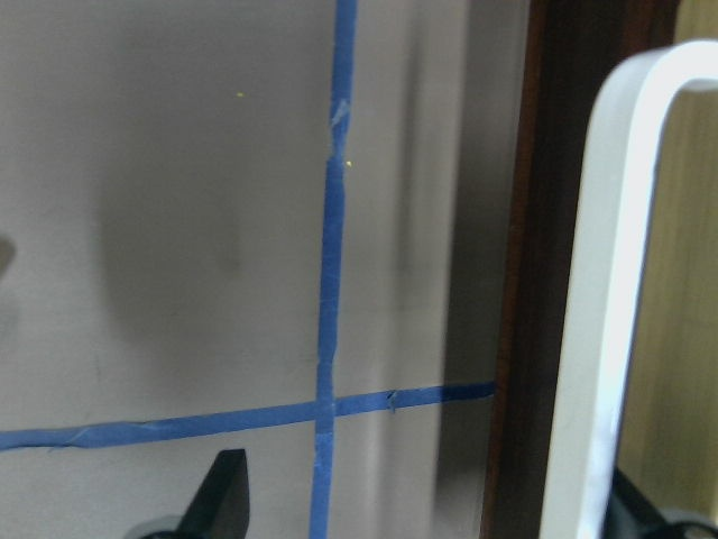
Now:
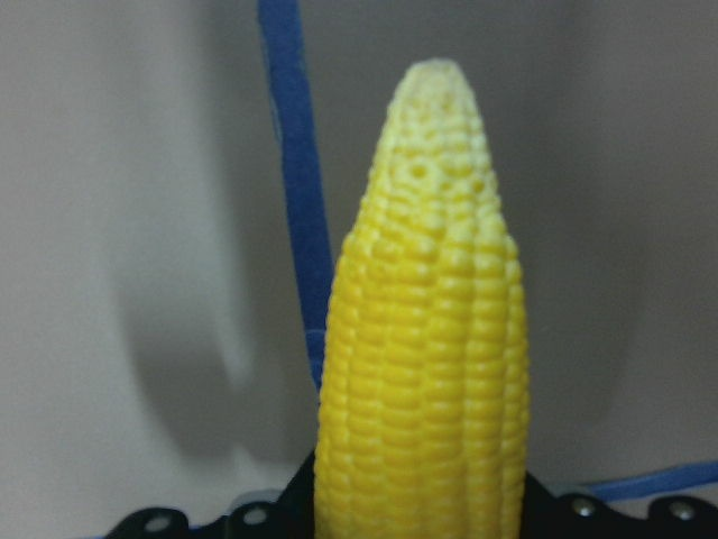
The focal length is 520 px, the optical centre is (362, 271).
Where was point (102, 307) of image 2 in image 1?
out of view
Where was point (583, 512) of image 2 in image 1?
on the gripper
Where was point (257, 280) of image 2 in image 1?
out of view
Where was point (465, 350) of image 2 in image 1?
out of view
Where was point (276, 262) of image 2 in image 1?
out of view
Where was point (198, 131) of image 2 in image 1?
out of view
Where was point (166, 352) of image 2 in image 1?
out of view
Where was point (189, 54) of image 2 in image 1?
out of view
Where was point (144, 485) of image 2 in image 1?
out of view
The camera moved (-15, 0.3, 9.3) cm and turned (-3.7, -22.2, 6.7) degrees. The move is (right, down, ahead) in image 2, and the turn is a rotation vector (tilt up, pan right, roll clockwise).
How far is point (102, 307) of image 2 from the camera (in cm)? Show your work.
In image 1: out of view, so can't triangulate
Depth ≈ 14.2 cm
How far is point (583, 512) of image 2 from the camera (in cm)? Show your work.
In image 1: it moves with the camera, so can't triangulate
Depth ≈ 10.5 cm
